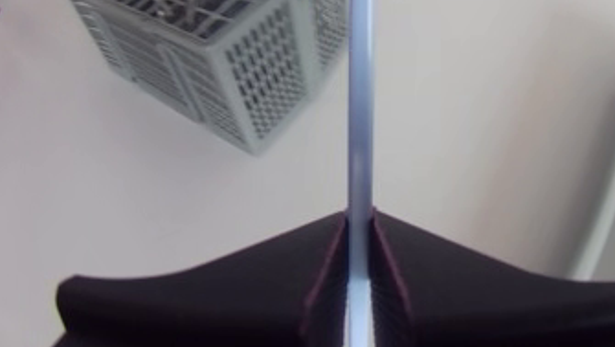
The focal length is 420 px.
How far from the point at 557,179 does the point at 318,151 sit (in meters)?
0.181

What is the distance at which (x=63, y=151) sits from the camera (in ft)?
1.148

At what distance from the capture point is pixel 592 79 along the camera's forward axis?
305 millimetres

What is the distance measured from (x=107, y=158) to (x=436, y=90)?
0.941ft

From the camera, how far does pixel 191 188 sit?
0.312 m

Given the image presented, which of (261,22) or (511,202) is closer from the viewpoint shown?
(261,22)

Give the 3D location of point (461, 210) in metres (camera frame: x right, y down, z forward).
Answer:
(0.104, 0.027, 0.272)

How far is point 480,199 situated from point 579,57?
0.615ft

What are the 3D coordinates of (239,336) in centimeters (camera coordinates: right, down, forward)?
(-0.8, 1.8, 4.4)

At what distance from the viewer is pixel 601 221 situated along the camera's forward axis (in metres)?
0.201

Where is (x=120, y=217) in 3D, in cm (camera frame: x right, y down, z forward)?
(-14.8, 3.9, 30.8)

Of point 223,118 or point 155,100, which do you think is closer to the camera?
point 223,118

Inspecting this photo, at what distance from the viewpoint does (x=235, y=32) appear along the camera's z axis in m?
0.218

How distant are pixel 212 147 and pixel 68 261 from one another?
0.155 m

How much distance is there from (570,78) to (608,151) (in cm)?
8.0

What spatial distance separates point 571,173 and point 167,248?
0.993ft

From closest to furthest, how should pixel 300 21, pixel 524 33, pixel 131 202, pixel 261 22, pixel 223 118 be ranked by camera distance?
pixel 261 22 → pixel 300 21 → pixel 223 118 → pixel 131 202 → pixel 524 33

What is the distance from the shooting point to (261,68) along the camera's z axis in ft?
0.864

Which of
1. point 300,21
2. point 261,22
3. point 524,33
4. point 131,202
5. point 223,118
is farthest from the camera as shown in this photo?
point 524,33

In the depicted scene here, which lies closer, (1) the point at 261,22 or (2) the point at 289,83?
(1) the point at 261,22

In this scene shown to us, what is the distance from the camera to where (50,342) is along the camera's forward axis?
0.262 metres

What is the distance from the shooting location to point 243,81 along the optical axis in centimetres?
25.1

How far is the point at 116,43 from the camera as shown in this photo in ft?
1.023
